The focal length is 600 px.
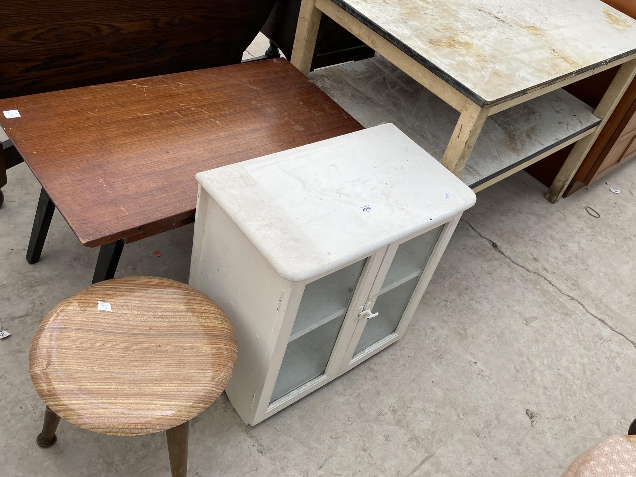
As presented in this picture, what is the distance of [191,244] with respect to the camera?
2248 millimetres

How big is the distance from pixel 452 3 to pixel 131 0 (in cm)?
104

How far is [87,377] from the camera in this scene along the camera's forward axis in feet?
4.24

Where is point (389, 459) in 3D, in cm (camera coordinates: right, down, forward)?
(21, 63, 174)

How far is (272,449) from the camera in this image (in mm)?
1700

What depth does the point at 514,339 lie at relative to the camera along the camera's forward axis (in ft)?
7.06

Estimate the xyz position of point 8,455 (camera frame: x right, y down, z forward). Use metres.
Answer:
(-0.77, 0.54, 1.57)

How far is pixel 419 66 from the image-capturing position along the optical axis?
174 centimetres

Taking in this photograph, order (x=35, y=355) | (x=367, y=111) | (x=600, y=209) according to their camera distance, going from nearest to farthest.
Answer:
1. (x=35, y=355)
2. (x=367, y=111)
3. (x=600, y=209)

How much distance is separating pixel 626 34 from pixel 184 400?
76.5 inches

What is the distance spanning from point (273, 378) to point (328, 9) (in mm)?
1180

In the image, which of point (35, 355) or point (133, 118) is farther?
point (133, 118)

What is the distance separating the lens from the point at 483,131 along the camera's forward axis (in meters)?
2.21

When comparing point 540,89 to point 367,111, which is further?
point 367,111

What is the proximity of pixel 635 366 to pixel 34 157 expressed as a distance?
2091 mm

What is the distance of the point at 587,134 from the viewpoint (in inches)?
96.7

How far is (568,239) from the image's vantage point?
8.63 ft

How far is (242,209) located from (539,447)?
122 cm

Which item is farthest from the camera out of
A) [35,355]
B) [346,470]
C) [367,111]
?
[367,111]

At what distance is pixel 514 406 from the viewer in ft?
6.38

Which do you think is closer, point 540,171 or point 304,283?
point 304,283

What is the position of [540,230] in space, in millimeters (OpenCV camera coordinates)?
(1003, -35, 2642)

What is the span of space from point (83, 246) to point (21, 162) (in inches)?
15.4
